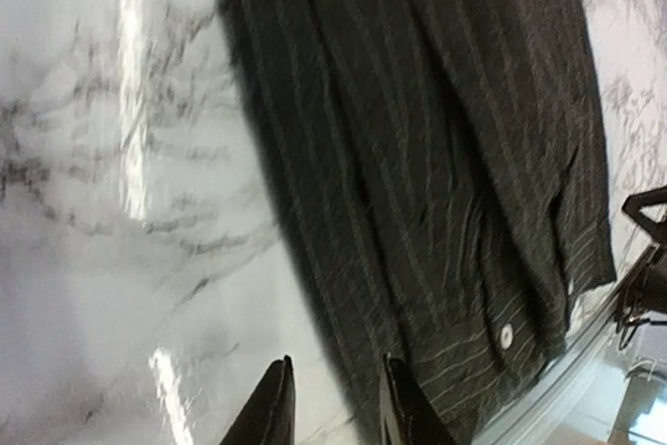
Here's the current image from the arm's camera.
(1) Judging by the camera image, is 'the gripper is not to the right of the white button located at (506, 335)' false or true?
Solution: true
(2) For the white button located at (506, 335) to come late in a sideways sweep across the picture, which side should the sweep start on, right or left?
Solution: left
